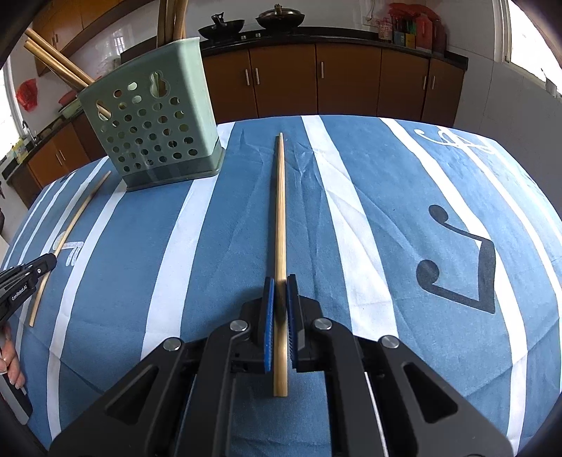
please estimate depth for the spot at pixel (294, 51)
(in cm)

Approx. 89.5 centimetres

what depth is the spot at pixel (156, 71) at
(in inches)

Approx. 4.6 inches

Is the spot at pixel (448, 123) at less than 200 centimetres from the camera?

Yes

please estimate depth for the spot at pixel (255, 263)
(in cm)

Approx. 13.9 centimetres

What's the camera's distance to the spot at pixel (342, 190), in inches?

Approx. 7.1 inches

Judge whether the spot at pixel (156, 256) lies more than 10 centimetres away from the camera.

Yes

